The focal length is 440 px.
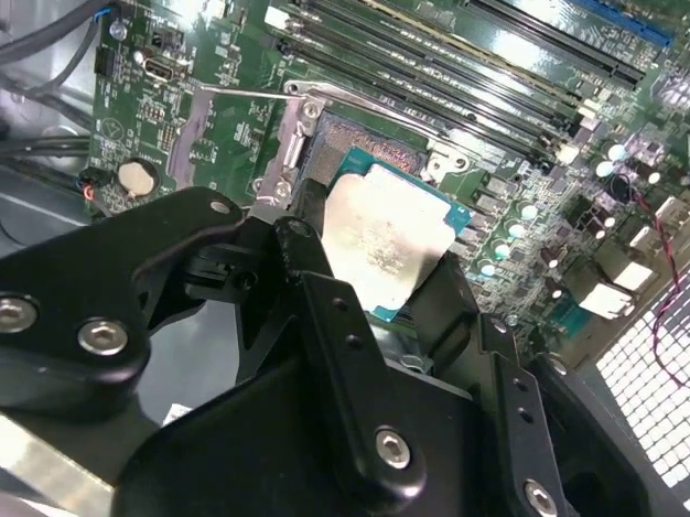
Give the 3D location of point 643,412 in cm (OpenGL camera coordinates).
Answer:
(14.3, -7.4, -20.7)

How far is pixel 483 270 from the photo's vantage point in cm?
25.5

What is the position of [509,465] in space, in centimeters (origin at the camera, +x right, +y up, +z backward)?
(2.7, -3.4, -7.0)

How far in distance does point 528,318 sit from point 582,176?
0.316ft

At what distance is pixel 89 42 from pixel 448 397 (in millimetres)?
251

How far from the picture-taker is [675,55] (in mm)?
199

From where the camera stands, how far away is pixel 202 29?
20.8 cm

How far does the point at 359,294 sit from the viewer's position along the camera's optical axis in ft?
0.505

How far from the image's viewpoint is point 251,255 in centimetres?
10.4

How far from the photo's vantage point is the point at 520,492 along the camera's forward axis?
6.6cm

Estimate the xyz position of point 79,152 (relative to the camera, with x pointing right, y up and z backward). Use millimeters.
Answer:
(-156, 62, -255)

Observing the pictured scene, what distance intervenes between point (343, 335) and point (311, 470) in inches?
0.94

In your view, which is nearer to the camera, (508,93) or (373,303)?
(373,303)

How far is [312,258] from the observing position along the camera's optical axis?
103 mm

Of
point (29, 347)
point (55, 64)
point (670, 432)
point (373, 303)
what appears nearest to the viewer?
point (29, 347)

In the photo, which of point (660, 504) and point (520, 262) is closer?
point (660, 504)

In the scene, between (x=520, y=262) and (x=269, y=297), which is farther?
(x=520, y=262)

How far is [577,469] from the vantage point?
95 mm

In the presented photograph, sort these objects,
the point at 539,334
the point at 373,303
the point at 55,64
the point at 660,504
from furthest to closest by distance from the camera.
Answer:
the point at 539,334 > the point at 55,64 > the point at 373,303 > the point at 660,504

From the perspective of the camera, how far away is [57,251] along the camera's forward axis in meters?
0.070

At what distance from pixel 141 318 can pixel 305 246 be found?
1.84 inches

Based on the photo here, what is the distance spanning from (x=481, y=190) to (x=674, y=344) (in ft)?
0.388

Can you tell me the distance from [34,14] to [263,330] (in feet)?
0.772
